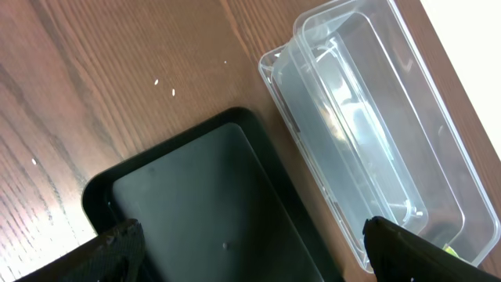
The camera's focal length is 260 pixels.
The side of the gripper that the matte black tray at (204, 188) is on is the left.
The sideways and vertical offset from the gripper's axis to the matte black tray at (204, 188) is 5 cm left and 10 cm down.
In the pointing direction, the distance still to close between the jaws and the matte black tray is 17 cm.
